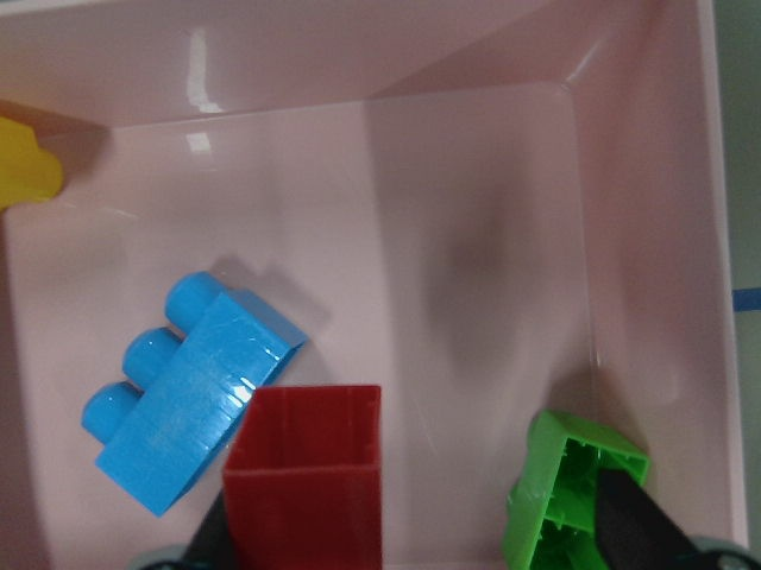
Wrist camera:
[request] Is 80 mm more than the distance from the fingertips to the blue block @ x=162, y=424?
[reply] No
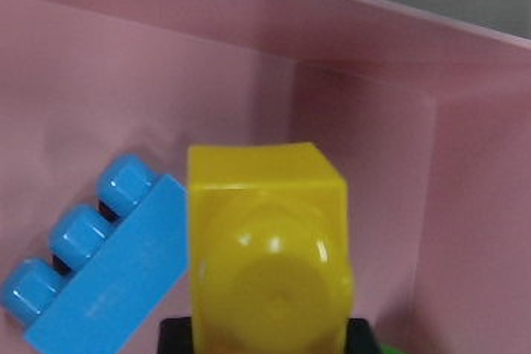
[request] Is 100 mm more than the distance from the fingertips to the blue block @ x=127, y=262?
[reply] No
